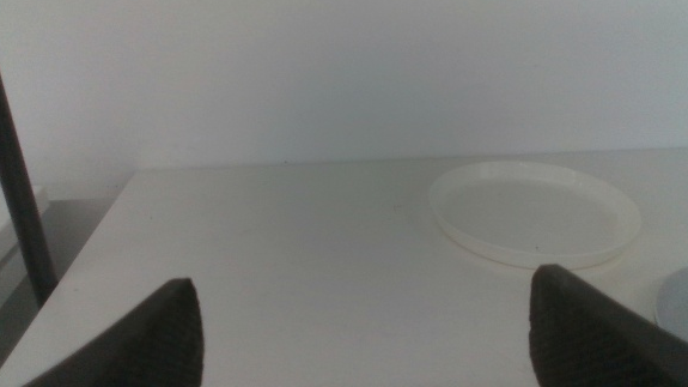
### Taking rightward in the camera view as positive, is the sideways position of the dark upright pole seen at x=6, y=135 minus that of the gripper positive or negative?
Negative.

### To come at the dark upright pole seen at x=6, y=135 from its side facing the gripper, should you approach it from its left or right, in the camera's view?
Right.

